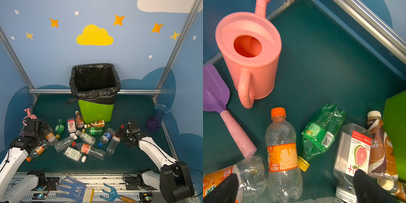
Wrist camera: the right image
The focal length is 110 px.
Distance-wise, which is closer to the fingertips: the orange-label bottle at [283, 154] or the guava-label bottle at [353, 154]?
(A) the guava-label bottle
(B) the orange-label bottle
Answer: (B)
